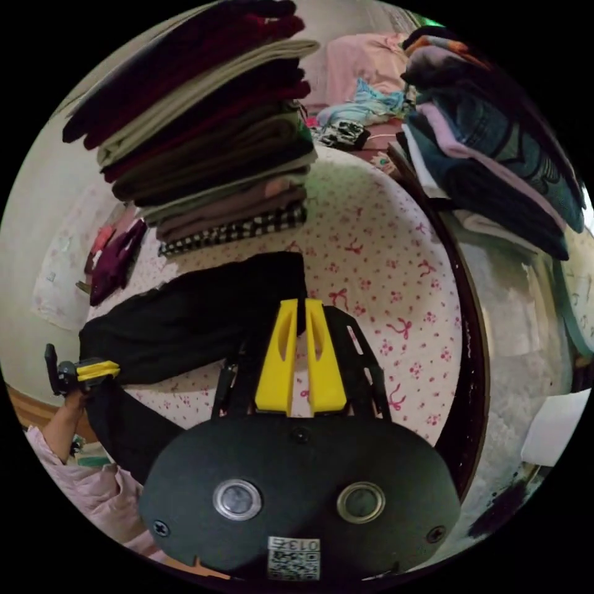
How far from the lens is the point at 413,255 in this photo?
254mm

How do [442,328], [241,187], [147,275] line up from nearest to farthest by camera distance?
[442,328], [241,187], [147,275]

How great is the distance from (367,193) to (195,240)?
40.6 centimetres

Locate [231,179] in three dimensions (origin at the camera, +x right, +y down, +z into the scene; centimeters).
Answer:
(-11.7, -21.2, 24.6)

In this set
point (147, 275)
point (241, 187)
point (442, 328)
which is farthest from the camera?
point (147, 275)

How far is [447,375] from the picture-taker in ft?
0.588

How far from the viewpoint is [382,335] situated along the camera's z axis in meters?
0.223

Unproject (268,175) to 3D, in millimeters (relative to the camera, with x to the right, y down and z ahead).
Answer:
(-53, -226, 262)

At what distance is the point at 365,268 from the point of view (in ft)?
0.869

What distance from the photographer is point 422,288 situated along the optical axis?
0.761 feet

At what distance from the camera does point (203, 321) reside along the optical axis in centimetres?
28.3

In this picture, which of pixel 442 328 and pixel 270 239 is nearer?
pixel 442 328

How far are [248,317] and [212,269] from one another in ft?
0.470

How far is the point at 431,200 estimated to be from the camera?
20.8cm

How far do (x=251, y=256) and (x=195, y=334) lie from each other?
7.13 inches

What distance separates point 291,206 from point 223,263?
17.9 centimetres

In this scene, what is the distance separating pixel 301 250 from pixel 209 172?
209 millimetres

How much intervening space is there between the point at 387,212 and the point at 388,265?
0.131m

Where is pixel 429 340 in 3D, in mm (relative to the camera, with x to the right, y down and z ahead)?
(186, 54, 204)

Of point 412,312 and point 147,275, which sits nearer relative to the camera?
point 412,312

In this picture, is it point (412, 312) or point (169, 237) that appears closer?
point (412, 312)

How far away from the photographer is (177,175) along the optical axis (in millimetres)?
199

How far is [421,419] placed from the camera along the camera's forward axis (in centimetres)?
16.7
